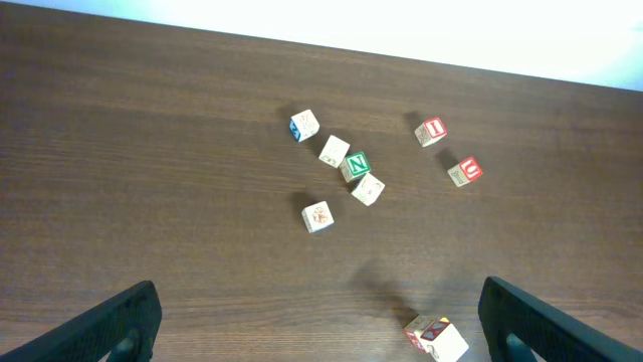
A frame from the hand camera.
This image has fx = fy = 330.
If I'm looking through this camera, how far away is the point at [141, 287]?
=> Its depth is about 8.6 cm.
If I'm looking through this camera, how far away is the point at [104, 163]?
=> Its depth is about 41.4 cm.
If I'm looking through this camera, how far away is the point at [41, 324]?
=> Its depth is about 35.1 cm.
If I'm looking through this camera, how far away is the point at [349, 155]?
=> Its depth is about 48.8 cm.
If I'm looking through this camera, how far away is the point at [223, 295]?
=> Its depth is about 39.6 cm.
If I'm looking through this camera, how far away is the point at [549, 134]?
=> Its depth is about 58.3 cm.
